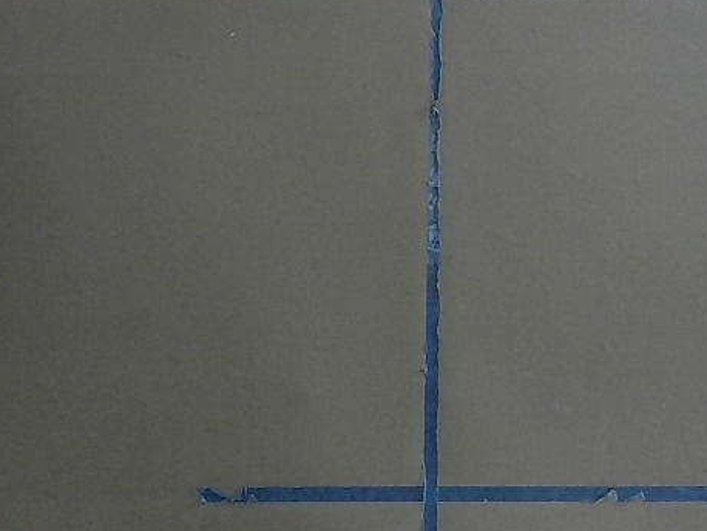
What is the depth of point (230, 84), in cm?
86.5
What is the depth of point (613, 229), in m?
0.824
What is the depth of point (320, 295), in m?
0.807
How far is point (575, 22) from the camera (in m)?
0.888
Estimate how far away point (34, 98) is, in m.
0.858
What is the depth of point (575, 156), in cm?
84.9
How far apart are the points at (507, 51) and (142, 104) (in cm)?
29.7
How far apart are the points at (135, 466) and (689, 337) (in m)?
0.411
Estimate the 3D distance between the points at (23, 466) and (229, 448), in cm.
14.6
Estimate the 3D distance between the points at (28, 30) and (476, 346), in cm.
44.9
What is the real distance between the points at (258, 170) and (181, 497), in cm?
24.6
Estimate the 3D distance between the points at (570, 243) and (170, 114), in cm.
33.3
